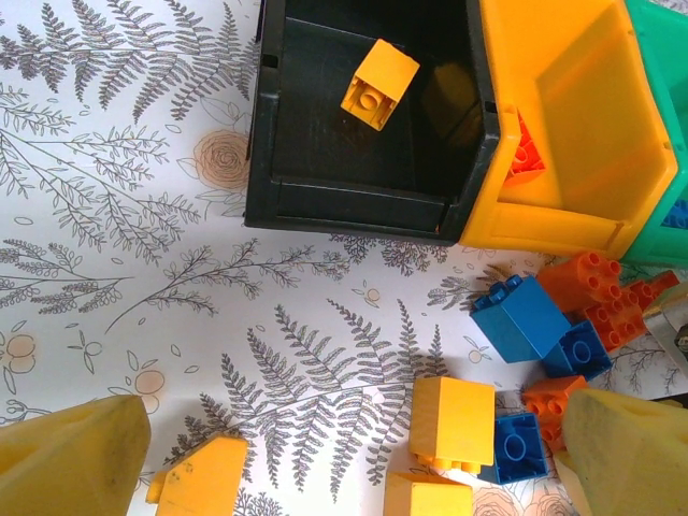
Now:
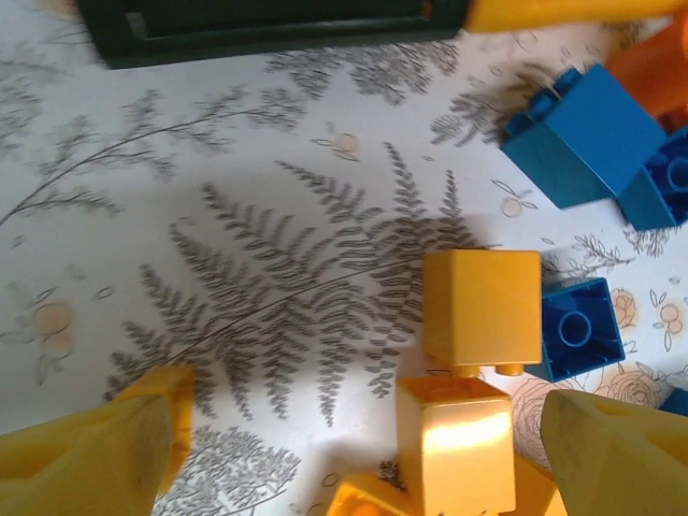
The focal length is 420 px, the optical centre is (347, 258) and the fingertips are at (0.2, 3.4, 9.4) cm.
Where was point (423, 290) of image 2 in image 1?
[412, 405]
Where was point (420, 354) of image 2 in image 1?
[406, 453]
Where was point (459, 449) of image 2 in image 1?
out of view
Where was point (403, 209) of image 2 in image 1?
[404, 345]
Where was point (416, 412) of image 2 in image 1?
[408, 489]
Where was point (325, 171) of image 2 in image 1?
[356, 311]
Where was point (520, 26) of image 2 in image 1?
[489, 247]
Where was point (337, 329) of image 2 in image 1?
[349, 425]
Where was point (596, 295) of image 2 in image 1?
[528, 425]
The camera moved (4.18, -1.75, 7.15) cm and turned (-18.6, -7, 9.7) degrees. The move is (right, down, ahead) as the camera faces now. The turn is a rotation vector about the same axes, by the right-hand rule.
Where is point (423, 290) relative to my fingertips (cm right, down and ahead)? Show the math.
In image 1: (412, 405)
Lens distortion: small
With the camera's turn undone = (412, 405) rotated by (18.6, 7, -9.7) degrees = (473, 249)
Parallax in x = 473 - 423 = 50 px
Pixels from centre = 473 - 347 = 126 px
Depth = (focal length * move right - pixels from centre * move ahead) / parallax = (420 * 4.18 - 126 * 7.15) / 50 = (1755.6 - 900.9) / 50 = 854.7 / 50 = 17.1 cm
Right of the camera = (x - centre x) * depth / focal length = (423 - 347) * 17.1 / 420 = 3.1 cm
Down from the camera = (y - centre y) * depth / focal length = (290 - 258) * 17.1 / 420 = 1.3 cm
Offset = (right, down, depth) - fingertips = (3.1, 1.3, 17.1) - (0.2, 3.4, 9.4) = (2.9, -2.1, 7.7) cm
Between the fingers? no
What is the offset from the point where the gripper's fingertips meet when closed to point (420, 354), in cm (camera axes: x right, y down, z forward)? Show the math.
In image 1: (406, 453)
Lens distortion: small
With the camera's turn undone = (406, 453) rotated by (18.6, 7, -9.7) degrees = (472, 292)
Parallax in y = 292 - 354 = -62 px
Pixels from centre = 292 - 258 = 34 px
Depth = (focal length * move down - pixels from centre * move ahead) / parallax = (420 * (-1.75) - 34 * 7.15) / (-62) = (-735 - 243.1) / (-62) = -978.1 / (-62) = 15.8 cm
Right of the camera = (x - centre x) * depth / focal length = (420 - 347) * 15.8 / 420 = 2.7 cm
Down from the camera = (y - centre y) * depth / focal length = (354 - 258) * 15.8 / 420 = 3.6 cm
Offset = (right, down, depth) - fingertips = (2.7, 3.6, 15.8) - (0.2, 3.4, 9.4) = (2.5, 0.2, 6.4) cm
Between the fingers? no
